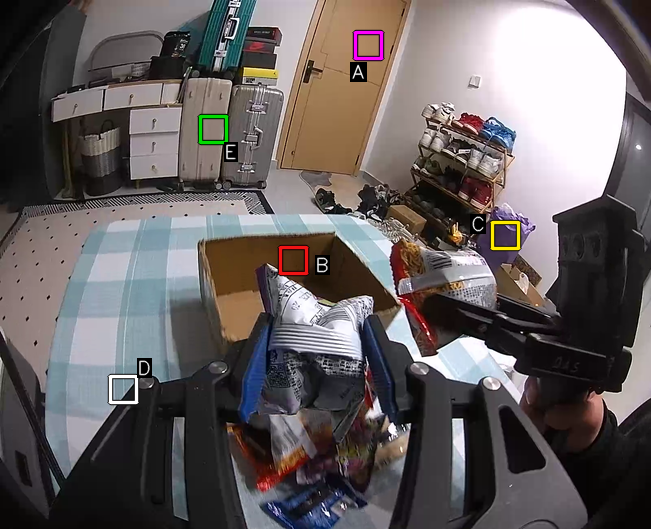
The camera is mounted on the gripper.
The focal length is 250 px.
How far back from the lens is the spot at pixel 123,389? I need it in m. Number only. 0.22
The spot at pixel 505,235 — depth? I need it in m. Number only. 1.34
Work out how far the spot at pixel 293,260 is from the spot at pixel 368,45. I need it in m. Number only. 2.75
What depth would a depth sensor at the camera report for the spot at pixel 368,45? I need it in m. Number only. 1.86
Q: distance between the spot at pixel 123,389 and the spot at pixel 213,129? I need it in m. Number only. 1.83
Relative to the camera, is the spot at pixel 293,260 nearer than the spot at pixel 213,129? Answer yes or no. Yes.
